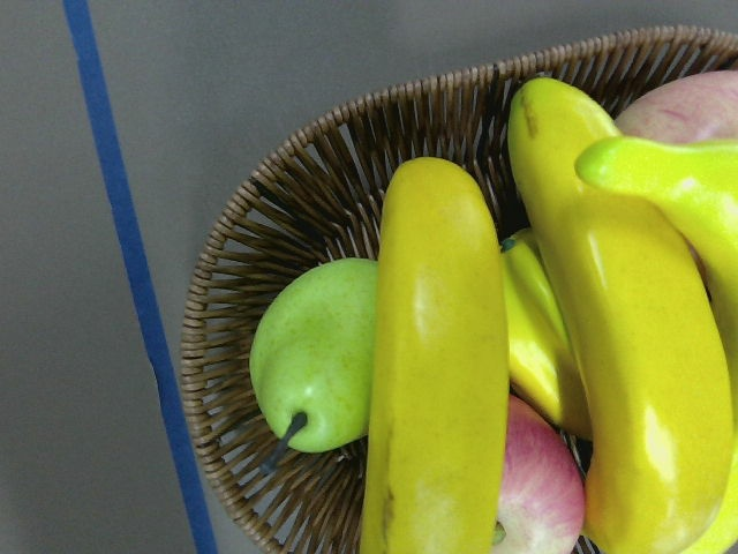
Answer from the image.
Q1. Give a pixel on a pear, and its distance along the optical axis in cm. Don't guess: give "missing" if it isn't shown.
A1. x=314, y=352, 17.1 cm

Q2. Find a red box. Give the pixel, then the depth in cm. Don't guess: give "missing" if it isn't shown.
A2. missing

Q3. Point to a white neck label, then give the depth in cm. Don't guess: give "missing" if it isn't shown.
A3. missing

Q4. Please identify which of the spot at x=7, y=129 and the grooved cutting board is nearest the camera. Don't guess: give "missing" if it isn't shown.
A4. missing

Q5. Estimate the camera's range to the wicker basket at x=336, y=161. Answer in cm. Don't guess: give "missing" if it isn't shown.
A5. Approximately 21.8 cm

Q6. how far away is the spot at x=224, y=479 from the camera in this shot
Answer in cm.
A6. Approximately 21.7 cm

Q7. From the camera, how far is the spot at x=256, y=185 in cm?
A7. Approximately 20.2 cm

